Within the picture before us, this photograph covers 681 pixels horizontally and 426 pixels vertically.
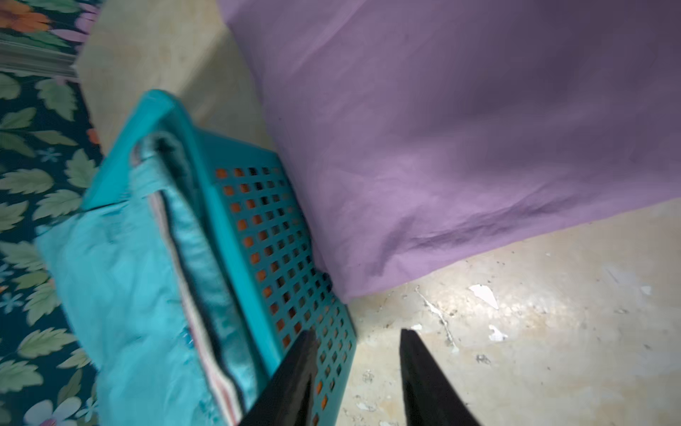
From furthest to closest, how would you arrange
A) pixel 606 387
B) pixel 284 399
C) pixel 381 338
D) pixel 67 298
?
pixel 67 298, pixel 381 338, pixel 606 387, pixel 284 399

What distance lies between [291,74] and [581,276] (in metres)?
0.229

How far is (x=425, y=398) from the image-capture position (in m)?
0.063

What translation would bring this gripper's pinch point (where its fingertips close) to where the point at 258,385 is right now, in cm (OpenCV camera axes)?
(-5.0, 3.5, 3.1)

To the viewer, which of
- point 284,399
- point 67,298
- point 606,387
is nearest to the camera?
point 284,399

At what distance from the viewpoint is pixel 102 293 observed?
0.769 ft

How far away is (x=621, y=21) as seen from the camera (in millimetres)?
107

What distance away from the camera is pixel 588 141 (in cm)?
12.0

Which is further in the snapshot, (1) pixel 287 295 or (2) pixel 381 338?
(2) pixel 381 338

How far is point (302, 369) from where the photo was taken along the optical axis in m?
0.075

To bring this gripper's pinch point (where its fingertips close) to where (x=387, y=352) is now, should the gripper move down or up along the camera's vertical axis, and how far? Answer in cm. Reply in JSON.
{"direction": "down", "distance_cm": 6.8}

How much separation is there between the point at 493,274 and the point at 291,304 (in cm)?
13.4

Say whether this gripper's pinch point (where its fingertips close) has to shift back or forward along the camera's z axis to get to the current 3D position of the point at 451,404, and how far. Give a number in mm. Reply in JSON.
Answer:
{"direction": "back", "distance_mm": 34}

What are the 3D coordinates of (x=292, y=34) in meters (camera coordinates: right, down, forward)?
(-0.039, -0.124, 0.181)

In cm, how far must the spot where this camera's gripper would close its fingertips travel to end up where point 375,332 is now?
13.4

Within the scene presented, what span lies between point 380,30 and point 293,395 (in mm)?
180

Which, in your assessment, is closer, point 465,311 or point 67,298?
point 465,311

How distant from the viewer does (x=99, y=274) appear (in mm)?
229

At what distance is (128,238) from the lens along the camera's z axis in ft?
0.670

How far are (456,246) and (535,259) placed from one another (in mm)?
43

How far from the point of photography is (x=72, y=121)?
496 mm

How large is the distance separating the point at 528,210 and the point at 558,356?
91 mm

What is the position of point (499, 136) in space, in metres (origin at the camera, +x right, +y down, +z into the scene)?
(0.090, -0.040, 0.137)

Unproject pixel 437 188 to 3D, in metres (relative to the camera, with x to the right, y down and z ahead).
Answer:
(0.062, -0.013, 0.158)

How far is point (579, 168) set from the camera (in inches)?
4.90

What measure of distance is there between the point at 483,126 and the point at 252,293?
15.8 centimetres

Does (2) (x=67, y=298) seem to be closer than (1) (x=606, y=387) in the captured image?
No
